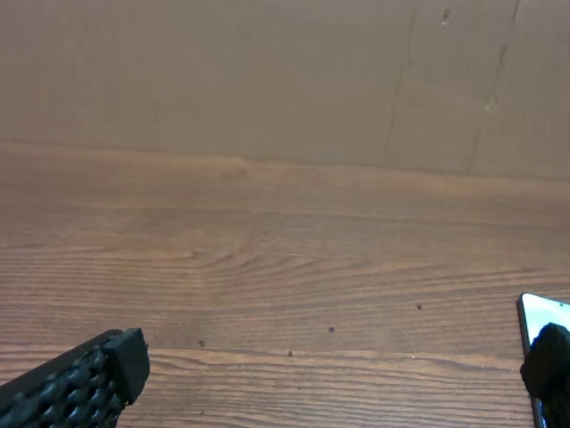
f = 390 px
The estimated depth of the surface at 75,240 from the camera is 41.3cm.
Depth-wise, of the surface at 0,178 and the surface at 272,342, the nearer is the surface at 272,342.
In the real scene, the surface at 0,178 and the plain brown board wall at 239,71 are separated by 33.8cm, point to point.
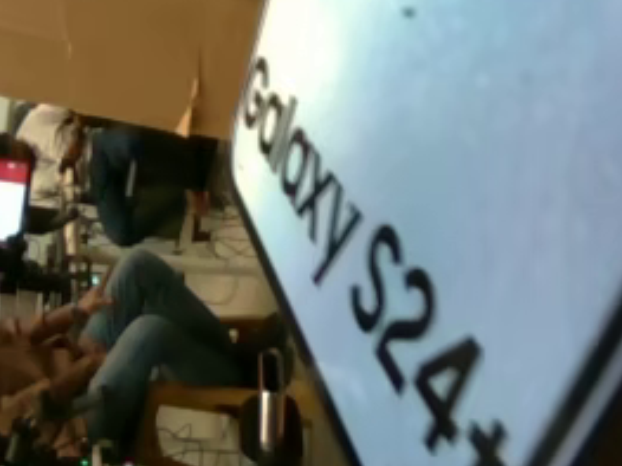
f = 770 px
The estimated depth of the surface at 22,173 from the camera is 270.2cm.
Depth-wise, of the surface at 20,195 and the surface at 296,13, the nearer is the surface at 296,13.
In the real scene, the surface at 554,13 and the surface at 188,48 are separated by 72.7cm, point to point.
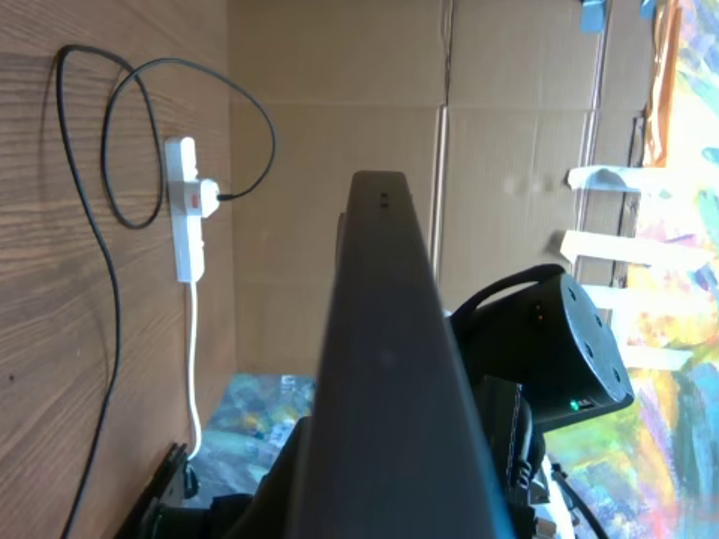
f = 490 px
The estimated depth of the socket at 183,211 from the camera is 66.8cm.
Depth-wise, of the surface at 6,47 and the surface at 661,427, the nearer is the surface at 6,47.
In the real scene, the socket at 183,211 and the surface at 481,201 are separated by 62.5cm, point to point.
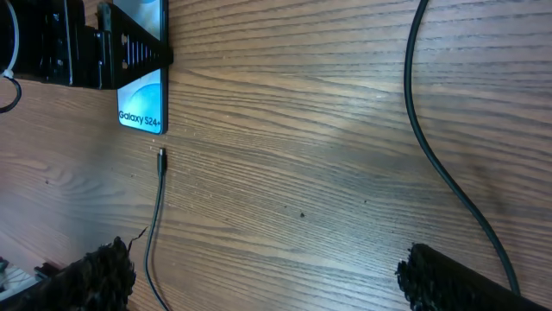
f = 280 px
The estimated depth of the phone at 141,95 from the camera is 31.2cm.
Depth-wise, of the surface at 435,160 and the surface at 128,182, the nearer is the surface at 435,160.
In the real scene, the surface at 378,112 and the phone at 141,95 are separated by 25.0cm, point to point.
